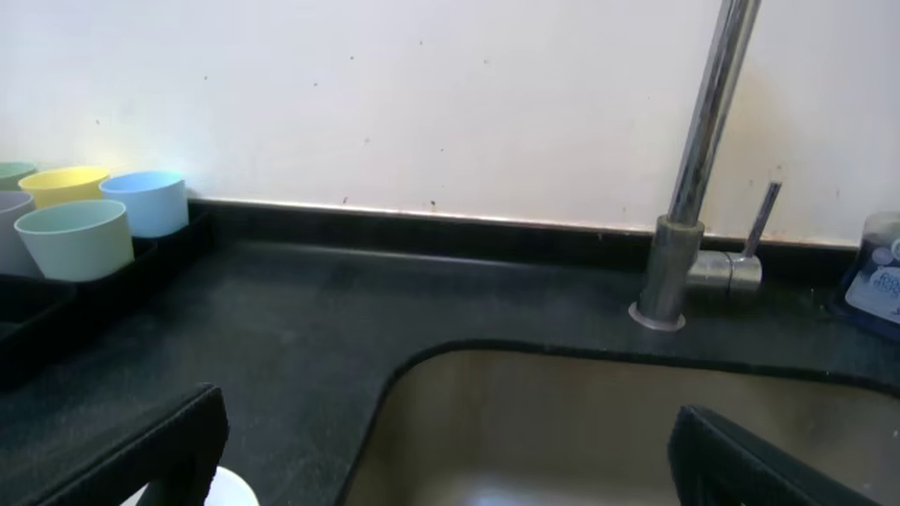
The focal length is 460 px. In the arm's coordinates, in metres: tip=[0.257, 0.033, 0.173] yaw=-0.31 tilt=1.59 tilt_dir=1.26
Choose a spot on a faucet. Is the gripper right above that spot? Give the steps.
Faucet: at (698, 167)
Going straight down, the gripper lands: below the image
Error right in the image ≈ 0.181 m
Error up in the image ≈ 0.266 m
Image right, in the arm's axes = (cos(yaw), sin(yaw)) = (cos(-0.31), sin(-0.31)) = (0.952, -0.305)
Image up, in the arm's axes = (-sin(yaw), cos(yaw)) = (0.305, 0.952)
Move = error right * image right + error up * image up = 0.181 * (0.952, -0.305) + 0.266 * (0.305, 0.952) = (0.253, 0.198) m
New position = tip + move = (0.257, 0.033) + (0.253, 0.198) = (0.510, 0.231) m
Distance to move = sqrt(0.253^2 + 0.198^2) = 0.321 m
Lined up (within 0.02 m)? 0.321 >= 0.02, so no
